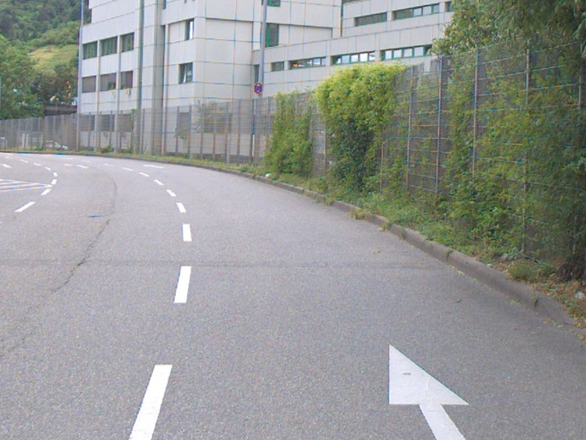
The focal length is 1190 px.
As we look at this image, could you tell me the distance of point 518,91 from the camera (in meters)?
12.3

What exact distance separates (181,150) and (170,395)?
51536 mm

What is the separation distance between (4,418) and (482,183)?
1007 centimetres

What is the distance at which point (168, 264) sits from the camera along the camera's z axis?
46.8 feet

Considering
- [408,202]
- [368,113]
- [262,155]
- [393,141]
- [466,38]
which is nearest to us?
[466,38]

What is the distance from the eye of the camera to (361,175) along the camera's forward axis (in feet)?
84.6

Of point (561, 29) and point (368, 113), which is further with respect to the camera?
point (368, 113)

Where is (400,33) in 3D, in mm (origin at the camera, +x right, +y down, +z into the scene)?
(7090, -11644, 77809)

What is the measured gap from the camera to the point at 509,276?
12.2 m

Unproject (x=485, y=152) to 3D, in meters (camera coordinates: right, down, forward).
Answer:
(2.49, -0.83, 15.37)

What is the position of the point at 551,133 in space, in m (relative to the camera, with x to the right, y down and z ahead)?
(2.47, -0.78, 11.39)

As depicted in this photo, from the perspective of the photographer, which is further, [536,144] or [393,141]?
[393,141]

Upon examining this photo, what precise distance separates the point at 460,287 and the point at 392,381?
4.85m

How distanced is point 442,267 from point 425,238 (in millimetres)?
2440

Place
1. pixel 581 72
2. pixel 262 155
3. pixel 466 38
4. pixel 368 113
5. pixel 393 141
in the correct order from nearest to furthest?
pixel 581 72, pixel 466 38, pixel 393 141, pixel 368 113, pixel 262 155

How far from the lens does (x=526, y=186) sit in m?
14.0

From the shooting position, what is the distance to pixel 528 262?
1230 cm

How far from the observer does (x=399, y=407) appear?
6.86 m

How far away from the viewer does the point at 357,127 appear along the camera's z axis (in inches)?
1030

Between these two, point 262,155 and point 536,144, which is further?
point 262,155

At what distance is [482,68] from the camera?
1605 centimetres

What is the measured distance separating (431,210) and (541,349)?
34.7 ft

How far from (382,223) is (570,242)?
8556 millimetres
